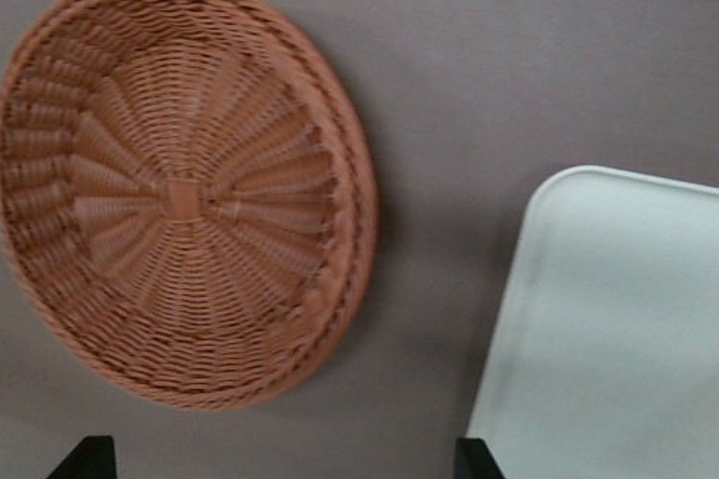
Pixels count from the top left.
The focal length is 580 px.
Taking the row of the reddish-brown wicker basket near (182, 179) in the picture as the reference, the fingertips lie below it.
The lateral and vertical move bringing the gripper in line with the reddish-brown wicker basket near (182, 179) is 0.09 m left and 0.07 m up.
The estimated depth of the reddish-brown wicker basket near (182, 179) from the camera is 0.42 m.
